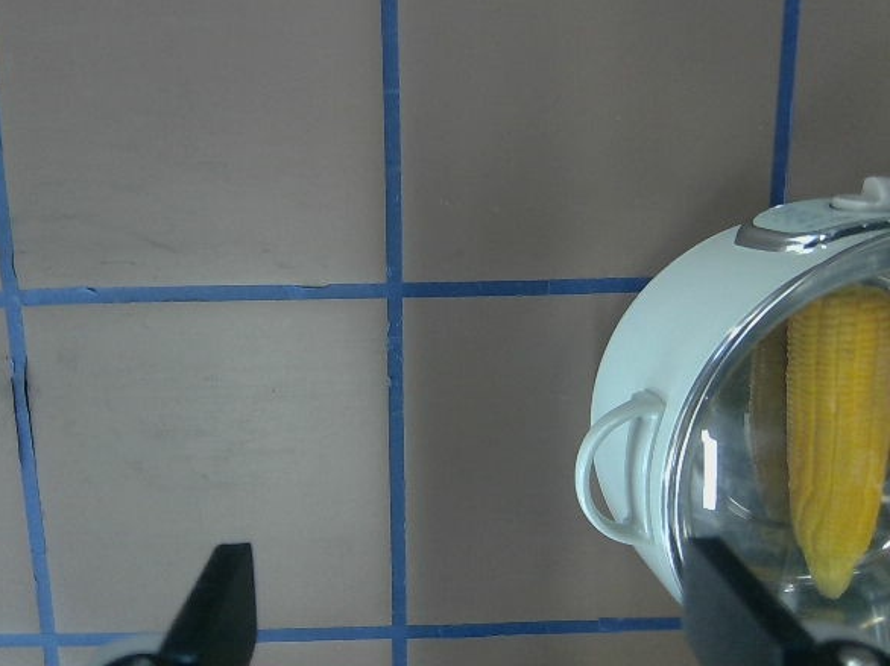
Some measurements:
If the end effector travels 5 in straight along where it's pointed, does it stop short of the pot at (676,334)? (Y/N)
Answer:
Y.
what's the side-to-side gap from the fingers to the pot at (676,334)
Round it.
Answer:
Something like 12 cm to the right.
